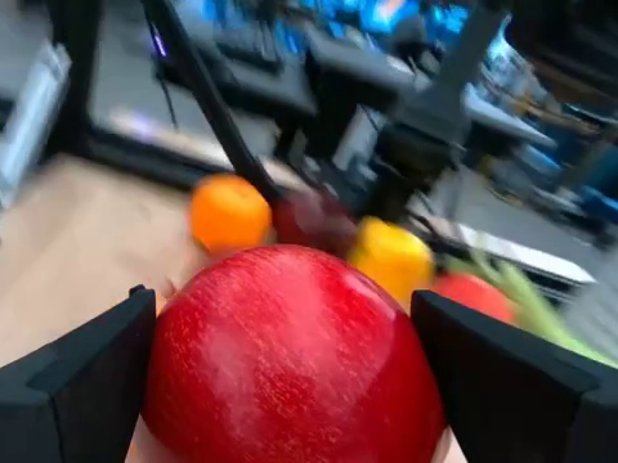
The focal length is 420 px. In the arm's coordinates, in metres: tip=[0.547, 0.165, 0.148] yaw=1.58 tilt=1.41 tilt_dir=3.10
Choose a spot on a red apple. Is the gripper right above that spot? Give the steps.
Red apple: at (287, 340)
Going straight down, the gripper lands at: (291, 304)
Offset right in the image ≈ -0.007 m
Offset up in the image ≈ -0.027 m
Image right, in the arm's axes = (cos(yaw), sin(yaw)) = (cos(1.58), sin(1.58)) = (-0.009, 1.000)
Image up, in the arm's axes = (-sin(yaw), cos(yaw)) = (-1.000, -0.009)
Move = offset right × image right + offset up × image up = -0.007 × (-0.009, 1.000) + (-0.027) × (-1.000, -0.009) = (0.027, -0.007) m
Goal = tip + move = (0.547, 0.165) + (0.027, -0.007) = (0.574, 0.158) m
Distance to move = √(0.027² + (-0.007)²) = 0.028 m
Lined up (within 0.02 m)? 0.028 ≥ 0.02, so no
